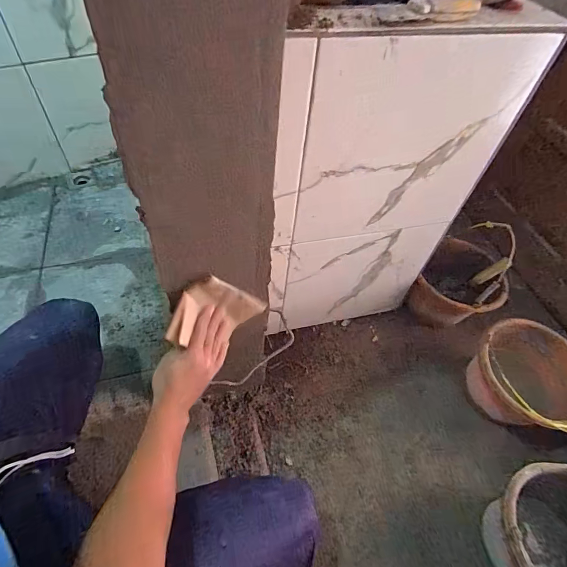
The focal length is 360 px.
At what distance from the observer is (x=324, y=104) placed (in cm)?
52.6

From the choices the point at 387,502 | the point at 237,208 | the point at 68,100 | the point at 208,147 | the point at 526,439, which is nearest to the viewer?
the point at 208,147

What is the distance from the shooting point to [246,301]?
57.5 centimetres

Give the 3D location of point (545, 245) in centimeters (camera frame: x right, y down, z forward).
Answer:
(95.0, -14.1, 129.8)

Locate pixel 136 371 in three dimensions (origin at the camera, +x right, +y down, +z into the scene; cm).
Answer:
(-37.0, 21.8, 89.9)

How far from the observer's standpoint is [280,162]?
1.947ft

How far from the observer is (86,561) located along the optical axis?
0.35 meters

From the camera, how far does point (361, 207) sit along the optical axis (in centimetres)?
73.5

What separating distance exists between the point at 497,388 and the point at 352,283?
1.431 ft

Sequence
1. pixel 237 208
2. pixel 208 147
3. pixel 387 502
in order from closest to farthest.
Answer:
pixel 208 147 → pixel 237 208 → pixel 387 502

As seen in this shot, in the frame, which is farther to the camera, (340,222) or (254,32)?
(340,222)

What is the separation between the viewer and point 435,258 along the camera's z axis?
1.21 metres

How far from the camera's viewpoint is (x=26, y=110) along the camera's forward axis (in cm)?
114.6

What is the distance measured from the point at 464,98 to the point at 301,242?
39.8 centimetres

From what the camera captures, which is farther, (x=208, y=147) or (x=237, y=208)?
(x=237, y=208)

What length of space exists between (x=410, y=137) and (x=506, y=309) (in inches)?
39.70

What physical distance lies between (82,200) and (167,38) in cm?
120.1

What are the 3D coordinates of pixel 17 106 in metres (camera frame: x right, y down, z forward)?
(-0.872, -0.582, 1.125)

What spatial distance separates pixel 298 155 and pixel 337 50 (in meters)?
0.16

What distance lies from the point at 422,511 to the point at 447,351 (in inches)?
18.27

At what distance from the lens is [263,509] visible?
0.50m

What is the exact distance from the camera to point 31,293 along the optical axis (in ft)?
3.29

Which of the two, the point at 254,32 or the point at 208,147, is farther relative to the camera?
the point at 208,147
